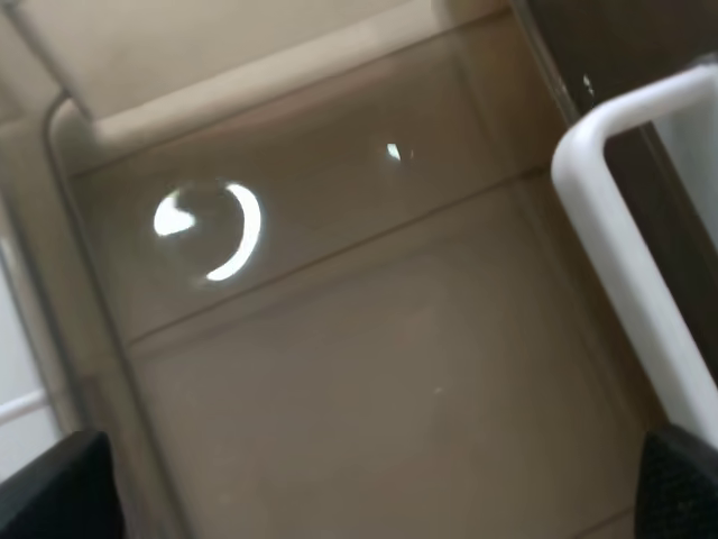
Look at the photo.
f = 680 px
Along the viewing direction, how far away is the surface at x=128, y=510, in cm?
10.5 cm
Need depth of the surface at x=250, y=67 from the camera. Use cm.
25.9 cm
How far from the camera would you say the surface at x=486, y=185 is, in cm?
26.3 cm
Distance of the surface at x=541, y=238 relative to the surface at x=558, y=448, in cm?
7.9 cm
